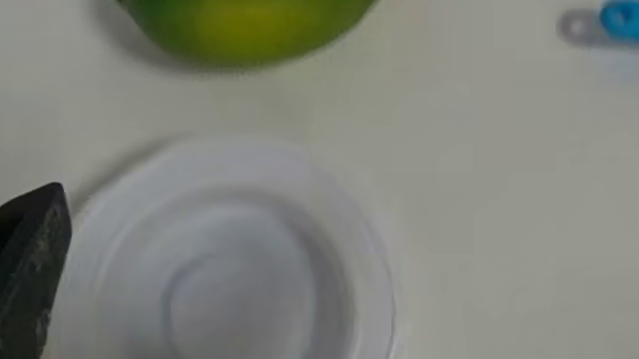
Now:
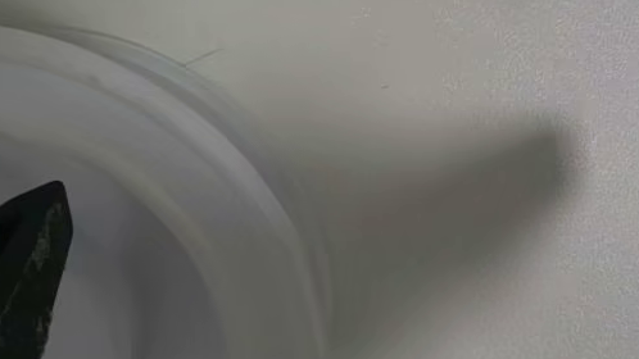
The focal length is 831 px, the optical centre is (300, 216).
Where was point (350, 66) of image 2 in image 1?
[461, 191]
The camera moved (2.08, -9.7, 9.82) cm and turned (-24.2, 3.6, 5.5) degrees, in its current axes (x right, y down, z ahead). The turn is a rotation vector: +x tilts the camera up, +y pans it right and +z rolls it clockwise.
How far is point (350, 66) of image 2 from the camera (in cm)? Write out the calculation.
Match in image 1: (461, 191)
Lens distortion: small
With the camera's turn undone = (461, 191) rotated by (24.2, -3.6, -5.5) degrees = (400, -200)
Disparity in y = -200 − 66 = -266 px
Pixels from centre = -200 − 216 = -416 px
Depth = (focal length × move down − pixels from centre × move ahead) ÷ disparity = (831 × (-9.7) − (-416) × 9.82) ÷ (-266) = (-8060.7 − (-4085.12)) ÷ (-266) = -3975.58 ÷ (-266) = 14.9 cm
